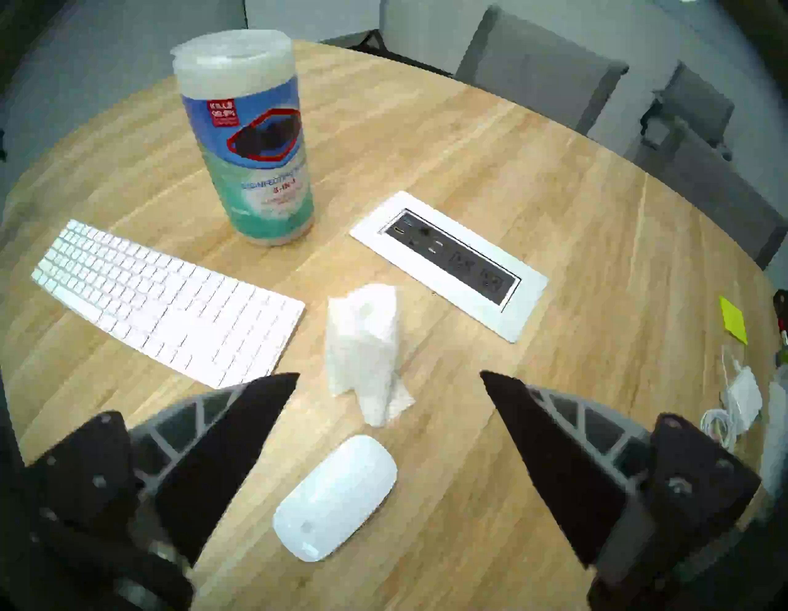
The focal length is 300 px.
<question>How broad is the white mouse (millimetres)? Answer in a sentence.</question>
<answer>From the image, the width of the white mouse is estimated at 58 mm.</answer>
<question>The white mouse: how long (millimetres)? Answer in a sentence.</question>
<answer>In the real world, the longest dimension of the white mouse is about 112 mm.</answer>
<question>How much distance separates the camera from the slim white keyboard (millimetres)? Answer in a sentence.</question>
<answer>The distance between the lens and the slim white keyboard is 298 mm.</answer>
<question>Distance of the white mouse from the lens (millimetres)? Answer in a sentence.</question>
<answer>Seen from the camera, the white mouse lies at a depth of 222 mm.</answer>
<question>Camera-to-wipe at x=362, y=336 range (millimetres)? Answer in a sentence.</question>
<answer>From the lens, the wipe at x=362, y=336 is about 249 mm away.</answer>
